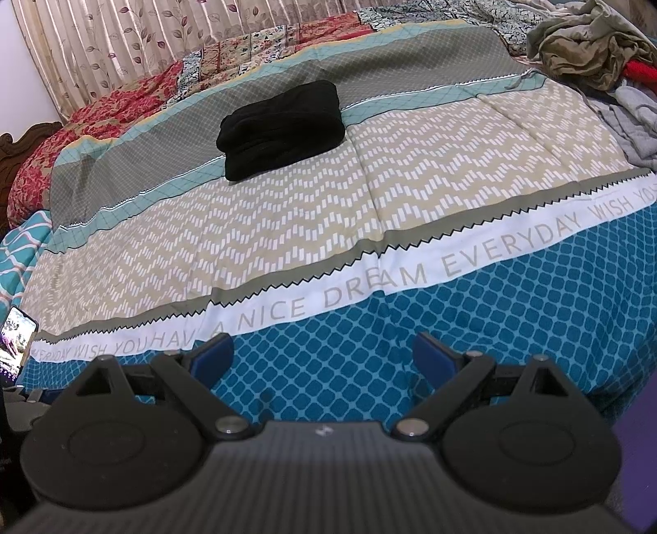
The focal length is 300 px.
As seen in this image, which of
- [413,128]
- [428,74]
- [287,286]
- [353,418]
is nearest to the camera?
[353,418]

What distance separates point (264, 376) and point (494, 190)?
25.1 cm

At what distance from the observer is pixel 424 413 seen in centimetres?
6.0

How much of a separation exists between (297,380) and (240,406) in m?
0.044

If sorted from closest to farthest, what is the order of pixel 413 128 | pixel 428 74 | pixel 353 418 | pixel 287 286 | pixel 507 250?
pixel 353 418
pixel 507 250
pixel 287 286
pixel 413 128
pixel 428 74

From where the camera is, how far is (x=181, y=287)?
0.313 m

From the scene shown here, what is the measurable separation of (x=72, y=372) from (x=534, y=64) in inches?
36.82

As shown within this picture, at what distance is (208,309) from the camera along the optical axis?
27.3cm

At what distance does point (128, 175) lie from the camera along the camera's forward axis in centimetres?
62.7

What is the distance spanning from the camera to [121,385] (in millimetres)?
65

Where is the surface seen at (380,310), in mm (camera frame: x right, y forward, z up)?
(39, 202, -31)

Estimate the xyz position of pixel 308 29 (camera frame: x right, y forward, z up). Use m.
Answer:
(-0.049, 0.841, 0.819)

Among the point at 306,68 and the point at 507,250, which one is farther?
the point at 306,68

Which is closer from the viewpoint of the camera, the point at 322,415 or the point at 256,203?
the point at 322,415

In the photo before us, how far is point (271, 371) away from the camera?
20.3 cm

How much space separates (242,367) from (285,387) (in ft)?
0.138

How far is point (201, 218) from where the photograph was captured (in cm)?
40.2

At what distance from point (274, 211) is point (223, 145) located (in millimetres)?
160

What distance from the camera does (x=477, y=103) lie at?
38.3 cm

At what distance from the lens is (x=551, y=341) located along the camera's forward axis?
148 millimetres

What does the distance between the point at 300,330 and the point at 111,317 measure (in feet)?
0.870

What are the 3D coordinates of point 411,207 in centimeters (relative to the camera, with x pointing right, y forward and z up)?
(8.0, 26.4, 5.1)

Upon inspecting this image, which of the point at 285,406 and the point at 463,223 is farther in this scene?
the point at 463,223
